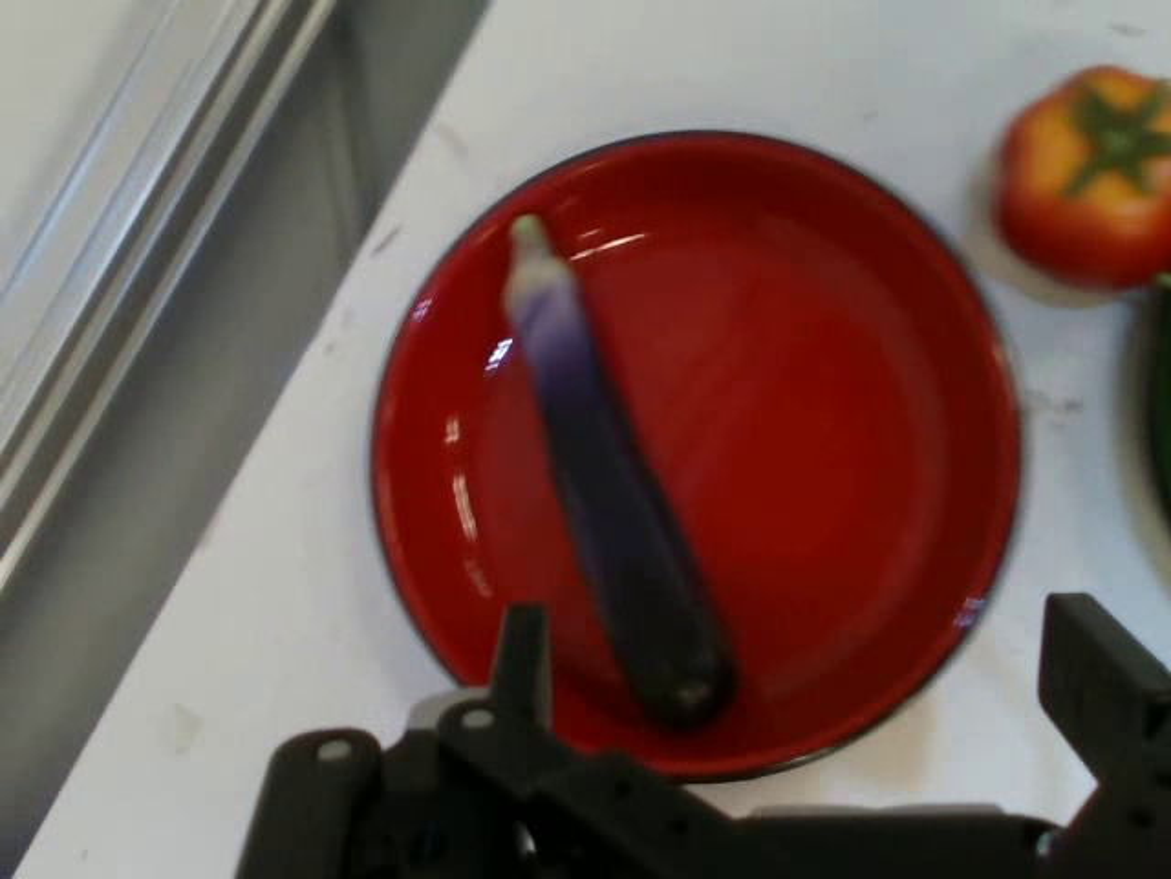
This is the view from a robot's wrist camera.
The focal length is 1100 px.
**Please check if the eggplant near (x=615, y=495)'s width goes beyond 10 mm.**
Yes.

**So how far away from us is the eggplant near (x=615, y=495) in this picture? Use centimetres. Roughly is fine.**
41 cm.

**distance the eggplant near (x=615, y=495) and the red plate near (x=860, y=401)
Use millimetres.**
100 mm.

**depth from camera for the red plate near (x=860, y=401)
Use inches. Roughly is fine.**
17 in.

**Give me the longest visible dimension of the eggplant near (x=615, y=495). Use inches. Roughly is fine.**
8 in.

